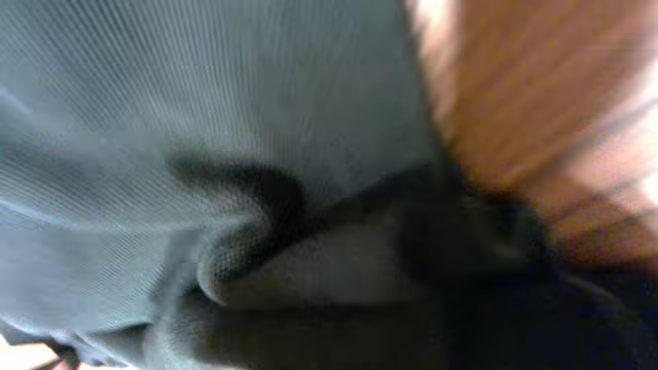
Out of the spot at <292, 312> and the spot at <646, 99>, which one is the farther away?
The farther one is the spot at <292, 312>.
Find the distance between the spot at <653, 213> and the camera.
It's 56 millimeters away.
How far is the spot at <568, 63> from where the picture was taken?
Around 44 millimeters.
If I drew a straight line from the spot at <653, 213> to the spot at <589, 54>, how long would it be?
Estimated: 33 millimeters.
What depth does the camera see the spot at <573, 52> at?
I'd estimate 43 millimeters.
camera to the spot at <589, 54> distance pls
Maybe 42 millimeters.
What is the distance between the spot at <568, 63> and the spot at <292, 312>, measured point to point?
They're about 90 millimeters apart.
